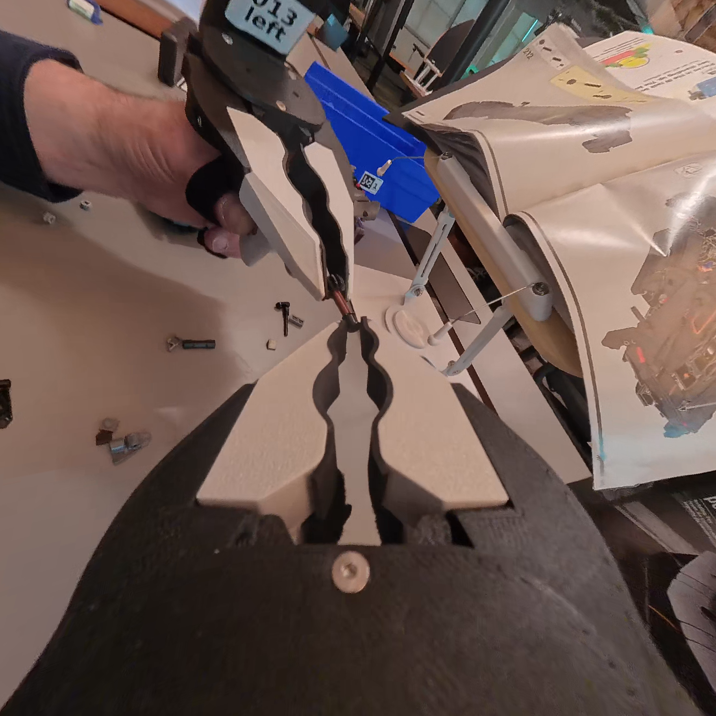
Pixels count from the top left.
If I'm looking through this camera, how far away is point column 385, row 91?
4086 mm
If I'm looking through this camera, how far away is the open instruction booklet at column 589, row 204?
251 mm
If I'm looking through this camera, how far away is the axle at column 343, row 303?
154 mm
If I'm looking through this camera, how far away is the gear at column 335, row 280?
154 mm
